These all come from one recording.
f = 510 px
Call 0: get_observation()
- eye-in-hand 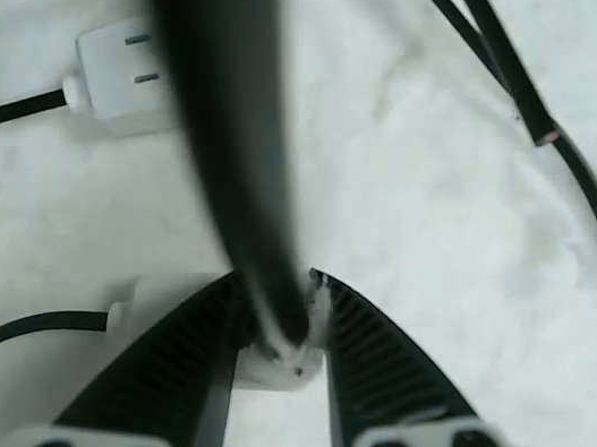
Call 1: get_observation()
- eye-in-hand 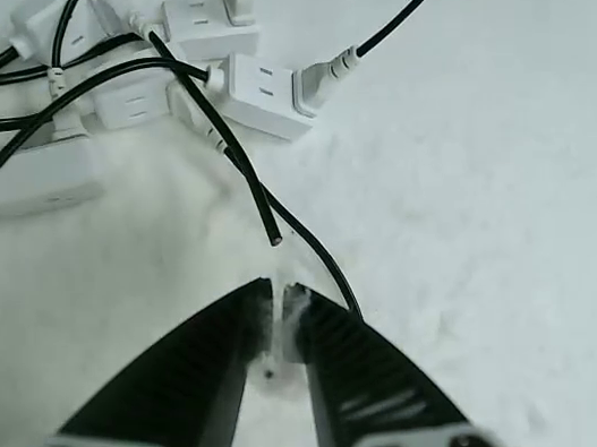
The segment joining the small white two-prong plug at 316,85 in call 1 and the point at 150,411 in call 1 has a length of 189 mm.
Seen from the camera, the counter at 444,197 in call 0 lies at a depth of 158 mm.
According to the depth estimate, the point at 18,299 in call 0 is 154 mm from the camera.
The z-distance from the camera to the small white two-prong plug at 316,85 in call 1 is 245 mm.
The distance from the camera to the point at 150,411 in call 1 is 86 mm.
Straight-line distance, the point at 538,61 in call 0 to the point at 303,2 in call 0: 77 mm.
